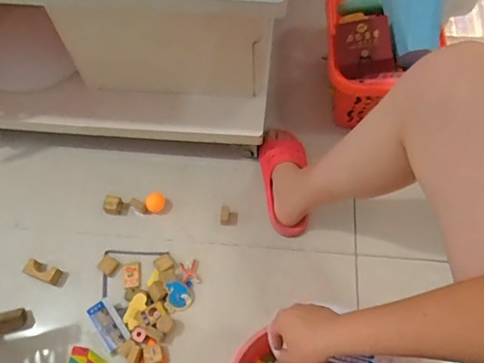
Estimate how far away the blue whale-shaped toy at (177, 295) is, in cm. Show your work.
Endpoints: (178, 280), (178, 311)
True size: about 5.7 cm
Size in pixels = 311 - 280 = 31 px
Focal length: about 430 px
Depth = focal length * true size / size in pixels = 430 * 5.7 / 31 = 79.1 cm
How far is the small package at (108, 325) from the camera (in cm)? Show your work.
Endpoints: (96, 303), (121, 344)
True size: about 9.0 cm
Size in pixels = sqrt((121 - 96)^2 + (344 - 303)^2) = 48 px
Depth = focal length * true size / size in pixels = 430 * 9.0 / 48 = 80.6 cm
